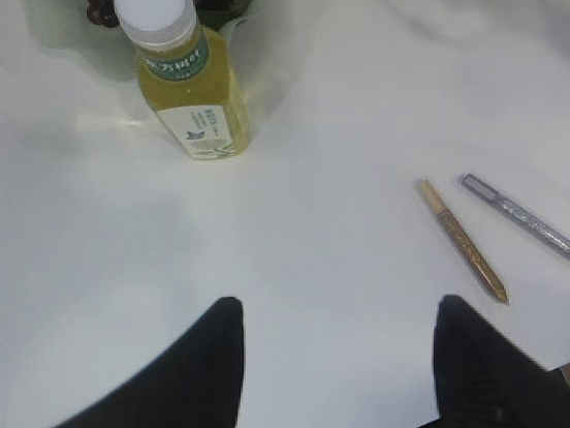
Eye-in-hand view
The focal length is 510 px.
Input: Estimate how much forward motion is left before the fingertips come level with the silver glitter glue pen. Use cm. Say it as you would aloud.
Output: Thirty-two centimetres.
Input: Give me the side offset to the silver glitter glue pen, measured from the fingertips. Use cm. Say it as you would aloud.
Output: Seventeen centimetres right.
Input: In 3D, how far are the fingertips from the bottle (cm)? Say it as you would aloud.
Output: Twenty-four centimetres.
